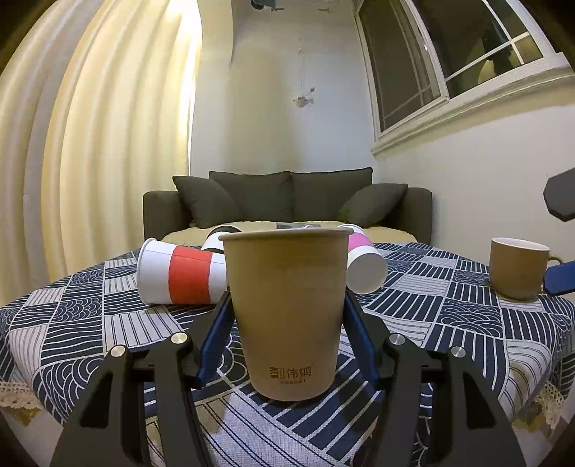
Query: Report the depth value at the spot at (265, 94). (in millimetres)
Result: Roughly 1410 millimetres from the viewpoint.
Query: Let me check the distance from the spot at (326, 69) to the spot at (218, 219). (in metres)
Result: Around 1.43 metres.
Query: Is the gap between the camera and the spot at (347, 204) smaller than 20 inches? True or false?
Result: false
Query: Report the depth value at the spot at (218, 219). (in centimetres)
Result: Maybe 109 centimetres.
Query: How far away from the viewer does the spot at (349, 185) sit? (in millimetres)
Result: The spot at (349, 185) sits about 1305 millimetres away.
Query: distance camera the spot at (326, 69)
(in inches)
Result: It's 53 inches away.
